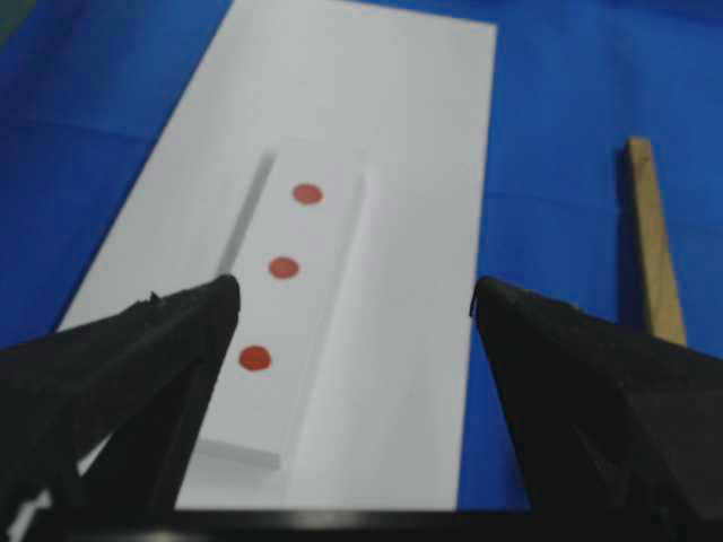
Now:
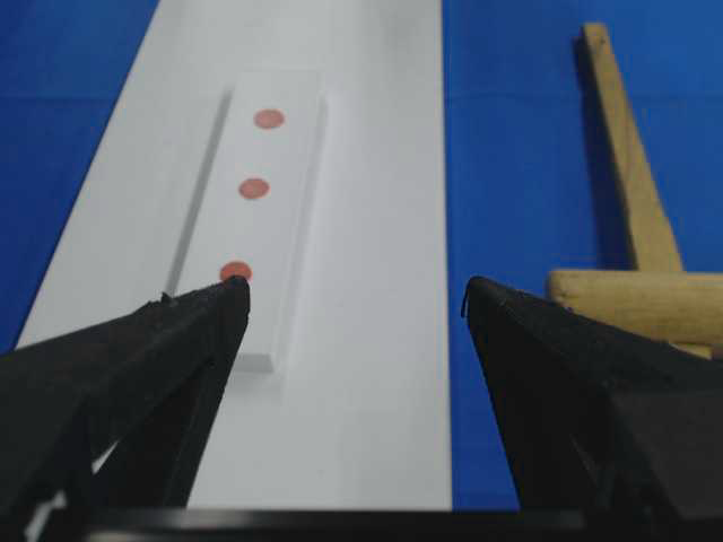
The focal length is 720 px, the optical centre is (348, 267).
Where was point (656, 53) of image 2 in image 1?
[698, 178]
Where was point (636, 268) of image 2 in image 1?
hidden
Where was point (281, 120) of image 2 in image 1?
[319, 196]
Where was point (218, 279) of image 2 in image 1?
[236, 362]
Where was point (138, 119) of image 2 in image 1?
[174, 170]
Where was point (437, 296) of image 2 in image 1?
[454, 410]
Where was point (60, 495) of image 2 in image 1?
on the gripper
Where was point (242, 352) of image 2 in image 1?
[250, 446]
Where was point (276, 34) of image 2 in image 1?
[322, 100]
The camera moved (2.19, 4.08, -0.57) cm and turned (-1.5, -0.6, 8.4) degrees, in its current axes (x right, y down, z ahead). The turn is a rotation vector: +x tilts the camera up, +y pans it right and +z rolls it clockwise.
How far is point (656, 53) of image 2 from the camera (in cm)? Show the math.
Same point in image 1: (698, 178)
Lens distortion: small
Without the rotation = (698, 178) rotated by (1.5, 0.6, -8.4) degrees = (691, 107)
Disparity in y = 107 - 53 = 54 px
Pixels from centre = 107 - 267 = -160 px
Depth = (focal length * move down - pixels from centre * move ahead) / disparity = (720 * 4.08 - (-160) * (-0.57)) / 54 = (2937.6 - 91.2) / 54 = 2846.4 / 54 = 52.7 cm
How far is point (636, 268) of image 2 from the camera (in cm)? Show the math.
Same point in image 1: hidden, so can't triangulate
Depth ≈ 37.8 cm
